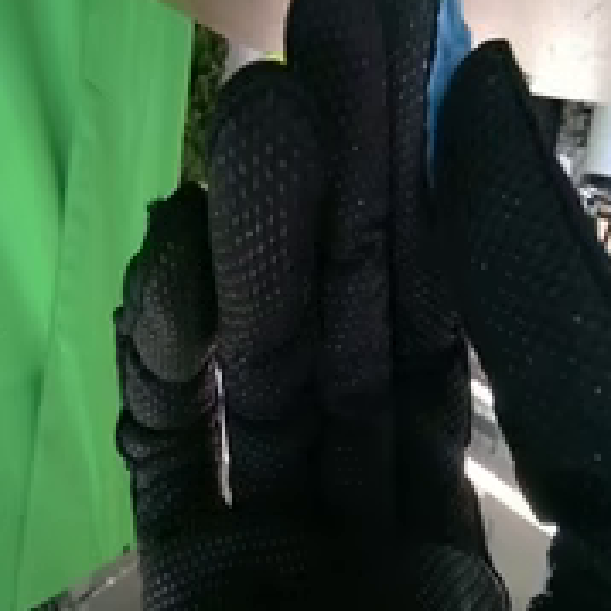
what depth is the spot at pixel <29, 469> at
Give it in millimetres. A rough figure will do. Depth: 1122mm.
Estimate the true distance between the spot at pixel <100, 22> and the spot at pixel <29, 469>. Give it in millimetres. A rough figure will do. About 754mm, straight-line.
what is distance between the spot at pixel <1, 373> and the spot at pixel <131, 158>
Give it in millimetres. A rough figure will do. I'd say 483mm.
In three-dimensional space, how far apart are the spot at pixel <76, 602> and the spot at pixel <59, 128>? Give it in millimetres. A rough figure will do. Just about 1756mm.
